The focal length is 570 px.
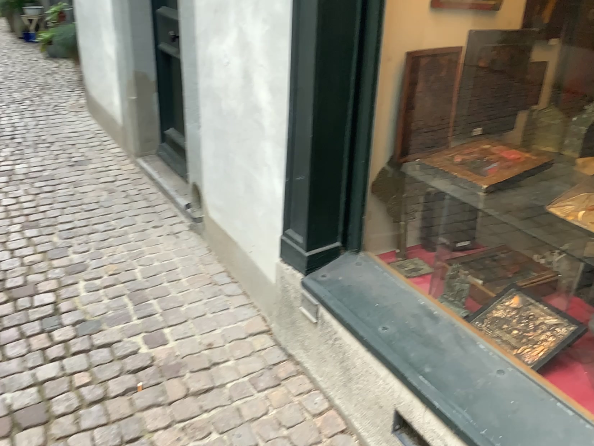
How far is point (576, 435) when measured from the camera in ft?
4.37

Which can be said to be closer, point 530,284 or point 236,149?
point 530,284

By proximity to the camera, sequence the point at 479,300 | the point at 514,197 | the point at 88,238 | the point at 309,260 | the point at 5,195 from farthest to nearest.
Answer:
1. the point at 5,195
2. the point at 88,238
3. the point at 309,260
4. the point at 479,300
5. the point at 514,197

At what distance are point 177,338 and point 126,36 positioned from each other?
2.49 meters

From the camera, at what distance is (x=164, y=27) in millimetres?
3705

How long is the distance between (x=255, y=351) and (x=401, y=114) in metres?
1.06

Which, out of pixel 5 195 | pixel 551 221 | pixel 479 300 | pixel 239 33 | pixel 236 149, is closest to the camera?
pixel 551 221

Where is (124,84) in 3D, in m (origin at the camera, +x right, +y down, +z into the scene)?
(-1.26, -1.01, 4.19)

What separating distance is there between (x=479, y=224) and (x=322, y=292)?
0.56 meters

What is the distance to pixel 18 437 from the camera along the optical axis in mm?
1852

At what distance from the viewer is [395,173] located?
6.76 feet

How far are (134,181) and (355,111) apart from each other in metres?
2.37

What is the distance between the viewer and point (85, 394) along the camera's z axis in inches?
79.9

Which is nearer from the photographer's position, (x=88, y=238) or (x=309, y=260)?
(x=309, y=260)

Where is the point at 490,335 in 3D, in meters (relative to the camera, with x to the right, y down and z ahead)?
(0.57, 0.33, 1.69)

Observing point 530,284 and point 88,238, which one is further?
point 88,238

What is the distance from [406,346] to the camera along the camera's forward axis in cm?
168

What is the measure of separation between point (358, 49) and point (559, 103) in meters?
1.01

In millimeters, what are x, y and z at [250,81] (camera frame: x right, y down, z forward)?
(-187, -564, 2310)

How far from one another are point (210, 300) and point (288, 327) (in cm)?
49

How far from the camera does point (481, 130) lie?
7.06 ft

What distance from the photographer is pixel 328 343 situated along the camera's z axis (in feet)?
6.55

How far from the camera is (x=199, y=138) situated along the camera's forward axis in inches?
124
